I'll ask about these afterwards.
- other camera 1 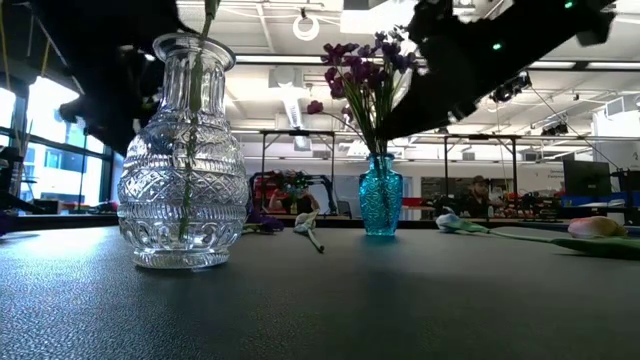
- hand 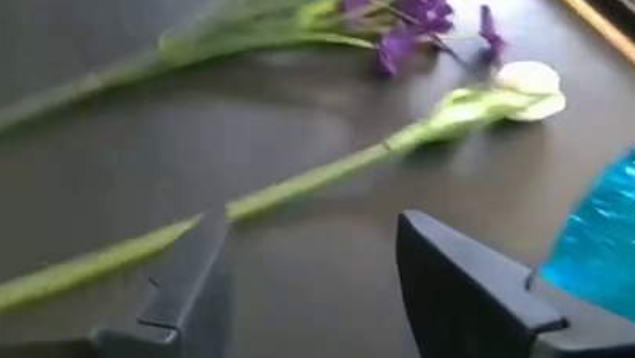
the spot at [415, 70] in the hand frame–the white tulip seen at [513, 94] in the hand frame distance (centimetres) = 6.1
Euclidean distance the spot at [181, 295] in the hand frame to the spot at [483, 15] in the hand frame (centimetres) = 34.6
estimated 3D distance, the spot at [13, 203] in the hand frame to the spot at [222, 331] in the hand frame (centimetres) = 18.0
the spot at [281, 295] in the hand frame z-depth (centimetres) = 22.9
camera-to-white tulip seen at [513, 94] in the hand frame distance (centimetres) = 32.0
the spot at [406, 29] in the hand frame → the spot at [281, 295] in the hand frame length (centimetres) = 20.0
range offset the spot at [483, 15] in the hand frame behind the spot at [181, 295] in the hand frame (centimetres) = 29.2
